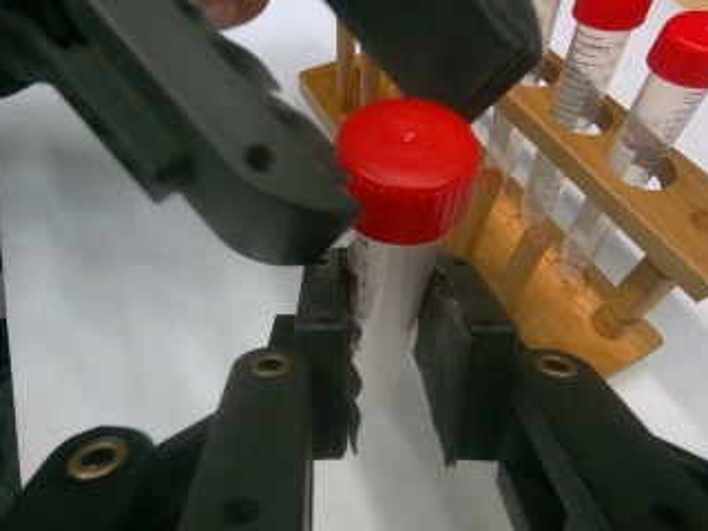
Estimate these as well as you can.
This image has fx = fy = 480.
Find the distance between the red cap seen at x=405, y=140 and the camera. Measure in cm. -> 5.5
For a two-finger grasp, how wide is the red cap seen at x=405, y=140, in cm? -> 1.4
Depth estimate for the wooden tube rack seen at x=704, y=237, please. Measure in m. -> 0.147
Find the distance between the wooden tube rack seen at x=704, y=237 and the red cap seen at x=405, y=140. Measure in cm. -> 14.0
